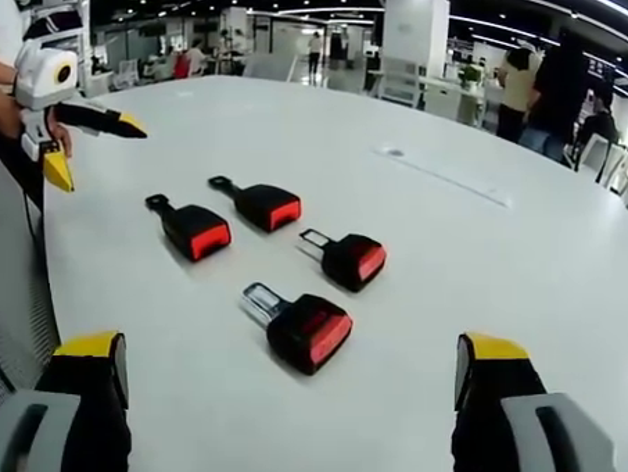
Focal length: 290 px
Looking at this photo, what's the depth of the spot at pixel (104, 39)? 436.5 cm
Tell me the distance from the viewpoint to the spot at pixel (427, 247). 36.0 cm
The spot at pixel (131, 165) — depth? 48.1 cm
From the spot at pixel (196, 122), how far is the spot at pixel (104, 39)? 708.3 cm
